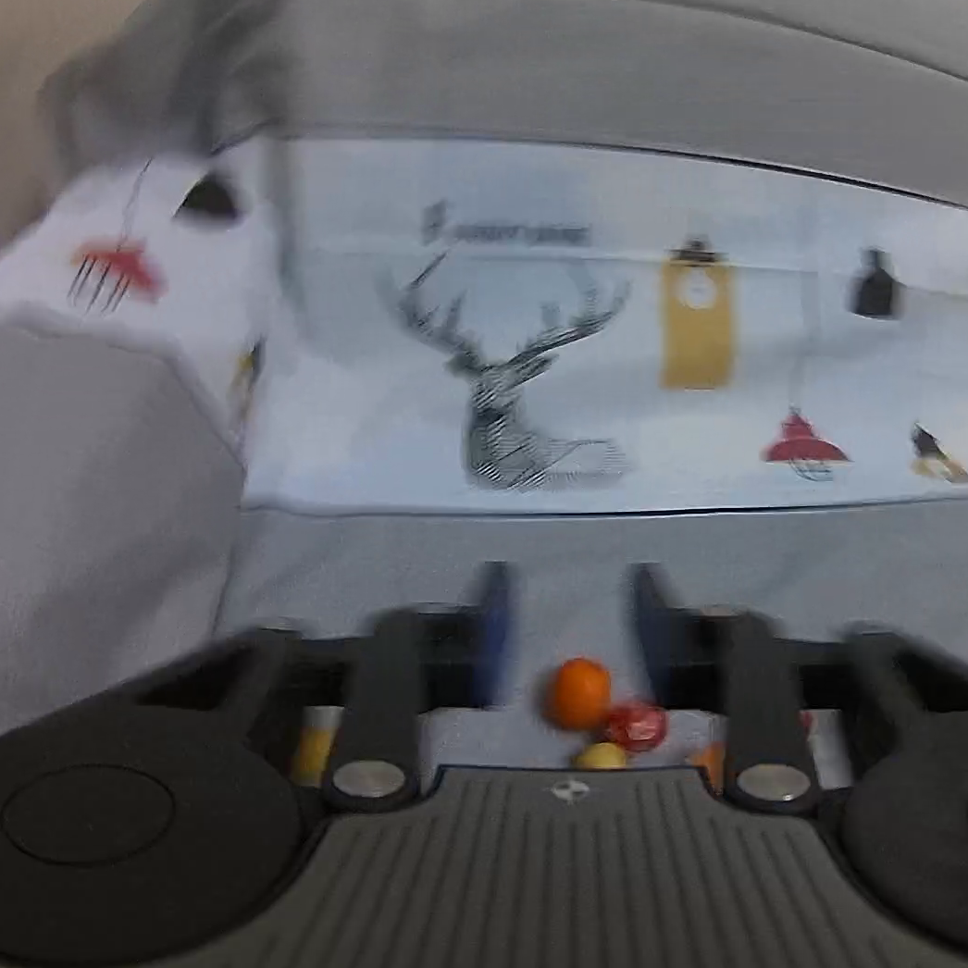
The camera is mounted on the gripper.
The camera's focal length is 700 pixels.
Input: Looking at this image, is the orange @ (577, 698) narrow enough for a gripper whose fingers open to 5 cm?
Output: yep
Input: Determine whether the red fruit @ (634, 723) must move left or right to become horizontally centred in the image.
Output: left
